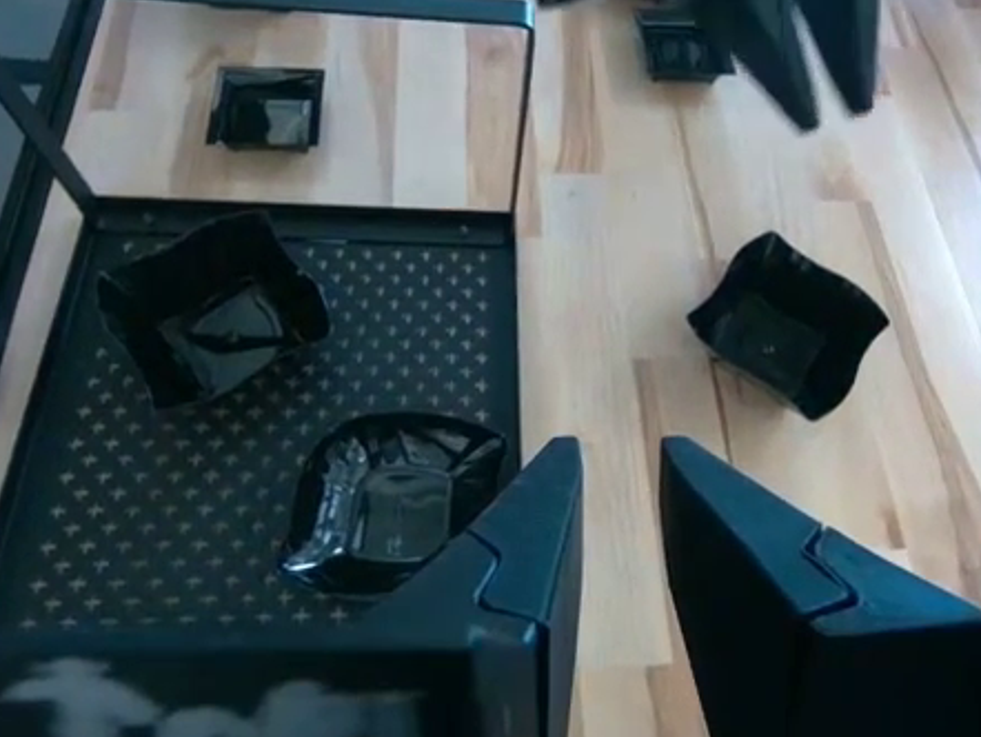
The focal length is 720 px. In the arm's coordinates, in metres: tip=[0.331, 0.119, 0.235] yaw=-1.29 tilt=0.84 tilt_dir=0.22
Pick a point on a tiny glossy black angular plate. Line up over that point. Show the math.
Tiny glossy black angular plate: pixel (267, 112)
Spot straight below the gripper: (556, 646)
Offset right in the image ≈ -0.178 m
Offset up in the image ≈ 0.294 m
Image right, in the arm's axes = (cos(yaw), sin(yaw)) = (cos(-1.29), sin(-1.29)) = (0.277, -0.961)
Image up, in the arm's axes = (-sin(yaw), cos(yaw)) = (0.961, 0.277)
Move = offset right * image right + offset up * image up = -0.178 * (0.277, -0.961) + 0.294 * (0.961, 0.277) = (0.233, 0.252) m
New position = tip + move = (0.331, 0.119) + (0.233, 0.252) = (0.564, 0.371) m
Length of the move = sqrt(0.233^2 + 0.252^2) = 0.343 m
Lined up already (within 0.02 m)? 0.343 >= 0.02, so no
